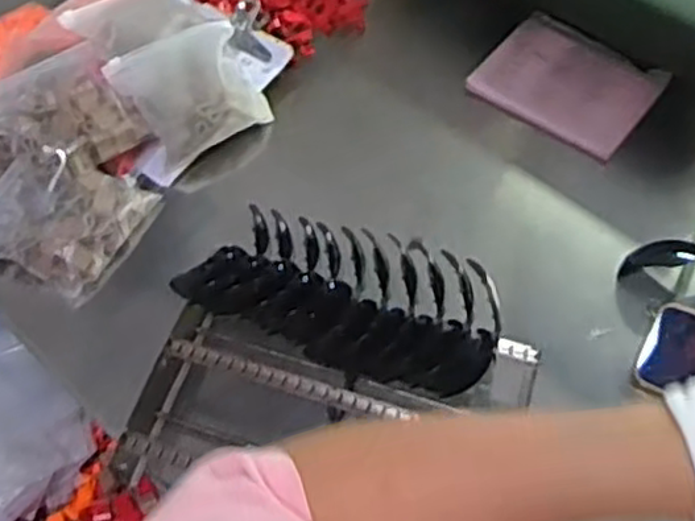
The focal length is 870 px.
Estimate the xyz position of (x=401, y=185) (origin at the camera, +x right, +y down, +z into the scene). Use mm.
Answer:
(54, -76, 868)

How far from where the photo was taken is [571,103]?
36.38 inches

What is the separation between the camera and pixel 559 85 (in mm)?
941

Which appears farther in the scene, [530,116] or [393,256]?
[530,116]

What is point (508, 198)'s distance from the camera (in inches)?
33.53

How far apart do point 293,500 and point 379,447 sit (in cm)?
10.8

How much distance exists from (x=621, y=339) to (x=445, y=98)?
1.081 ft

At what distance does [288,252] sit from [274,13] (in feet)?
1.240

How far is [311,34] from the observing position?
1.000 metres

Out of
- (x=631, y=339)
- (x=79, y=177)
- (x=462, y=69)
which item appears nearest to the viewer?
(x=631, y=339)

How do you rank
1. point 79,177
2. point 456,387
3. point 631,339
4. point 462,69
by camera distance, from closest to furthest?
point 456,387, point 631,339, point 79,177, point 462,69

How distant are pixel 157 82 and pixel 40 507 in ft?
1.529

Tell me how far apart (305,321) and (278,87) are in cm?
34.3

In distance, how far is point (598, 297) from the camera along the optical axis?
2.626 feet

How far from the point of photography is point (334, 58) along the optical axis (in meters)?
0.987

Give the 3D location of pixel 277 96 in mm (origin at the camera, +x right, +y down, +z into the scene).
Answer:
(-78, -182, 958)

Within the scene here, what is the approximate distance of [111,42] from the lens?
912 mm

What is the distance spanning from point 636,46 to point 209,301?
1.789ft

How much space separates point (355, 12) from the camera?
3.339 ft

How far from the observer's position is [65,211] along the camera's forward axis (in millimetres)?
853

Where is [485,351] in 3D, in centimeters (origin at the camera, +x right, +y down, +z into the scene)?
(11.2, 7.3, 70.4)

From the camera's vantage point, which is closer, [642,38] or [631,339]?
[631,339]

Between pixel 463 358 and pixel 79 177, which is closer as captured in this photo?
pixel 463 358
